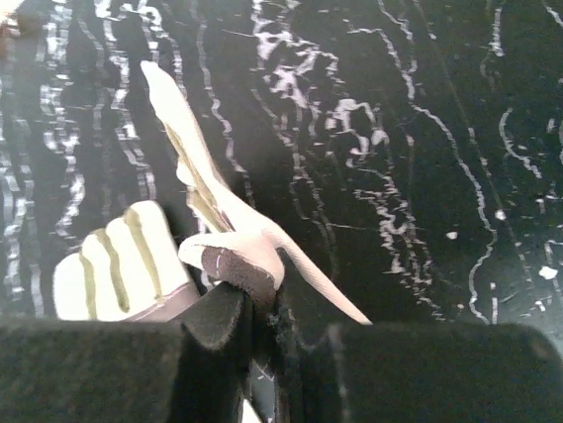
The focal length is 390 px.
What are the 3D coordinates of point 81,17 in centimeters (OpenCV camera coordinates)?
(-21.1, -20.4, 39.8)

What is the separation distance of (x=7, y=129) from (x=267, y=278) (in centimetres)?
49.8

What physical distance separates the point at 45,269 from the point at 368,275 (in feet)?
1.155

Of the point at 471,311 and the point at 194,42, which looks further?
the point at 194,42

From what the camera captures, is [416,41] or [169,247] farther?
[169,247]

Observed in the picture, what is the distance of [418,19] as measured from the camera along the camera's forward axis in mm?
236

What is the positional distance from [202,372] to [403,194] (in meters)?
0.209

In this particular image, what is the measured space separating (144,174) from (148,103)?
64 millimetres

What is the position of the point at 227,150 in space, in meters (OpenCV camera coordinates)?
(-0.042, -0.048, 0.300)

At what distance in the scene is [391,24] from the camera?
0.798 ft

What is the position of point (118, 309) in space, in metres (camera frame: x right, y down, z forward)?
(-0.143, 0.086, 0.336)

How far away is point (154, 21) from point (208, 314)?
0.340m

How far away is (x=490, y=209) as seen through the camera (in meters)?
0.214

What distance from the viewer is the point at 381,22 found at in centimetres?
24.6

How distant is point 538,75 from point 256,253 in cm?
19.1

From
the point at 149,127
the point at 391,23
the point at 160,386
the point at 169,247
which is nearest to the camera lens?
the point at 160,386

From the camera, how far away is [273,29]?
0.285m

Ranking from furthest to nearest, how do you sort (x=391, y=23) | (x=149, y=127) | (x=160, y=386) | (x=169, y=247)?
(x=149, y=127), (x=169, y=247), (x=391, y=23), (x=160, y=386)

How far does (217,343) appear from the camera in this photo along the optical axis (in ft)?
0.205

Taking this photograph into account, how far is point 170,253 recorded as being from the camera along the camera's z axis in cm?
31.3

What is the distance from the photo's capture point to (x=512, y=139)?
0.210m

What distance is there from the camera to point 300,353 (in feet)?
0.214

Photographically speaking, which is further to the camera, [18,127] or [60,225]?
[18,127]
